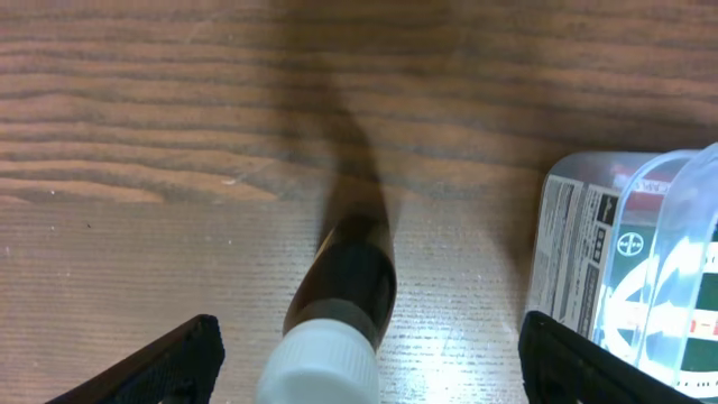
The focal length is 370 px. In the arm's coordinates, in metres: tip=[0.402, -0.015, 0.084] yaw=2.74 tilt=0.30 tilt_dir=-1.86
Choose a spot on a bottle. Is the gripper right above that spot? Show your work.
Bottle: pixel (353, 275)
Going straight down, the gripper lands at: (357, 331)
Offset right in the picture ≈ -0.003 m
Offset up in the picture ≈ 0.005 m
Picture right, in the arm's axes = (cos(yaw), sin(yaw)) = (cos(2.74), sin(2.74)) = (-0.920, 0.391)
Picture up, in the arm's axes = (-sin(yaw), cos(yaw)) = (-0.391, -0.920)
Move = offset right × picture right + offset up × picture up = -0.003 × (-0.920, 0.391) + 0.005 × (-0.391, -0.920) = (0.001, -0.006) m
Target = tip + move = (0.402, -0.015) + (0.001, -0.006) = (0.403, -0.021) m
Length of the move = √(0.001² + (-0.006)²) = 0.006 m
Lined up (within 0.02 m)? 0.006 < 0.02, so yes
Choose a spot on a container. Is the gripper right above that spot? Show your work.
Container: pixel (583, 192)
Going straight down, the gripper lands at: (357, 331)
Offset right in the picture ≈ 0.085 m
Offset up in the picture ≈ 0.031 m
Picture right, in the arm's axes = (cos(yaw), sin(yaw)) = (cos(2.74), sin(2.74)) = (-0.920, 0.391)
Picture up, in the arm's axes = (-sin(yaw), cos(yaw)) = (-0.391, -0.920)
Move = offset right × picture right + offset up × picture up = 0.085 × (-0.920, 0.391) + 0.031 × (-0.391, -0.920) = (-0.090, 0.005) m
Target = tip + move = (0.402, -0.015) + (-0.090, 0.005) = (0.312, -0.010) m
Length of the move = √((-0.090)² + 0.005²) = 0.090 m
Lined up (within 0.02 m)? 0.090 ≥ 0.02, so no
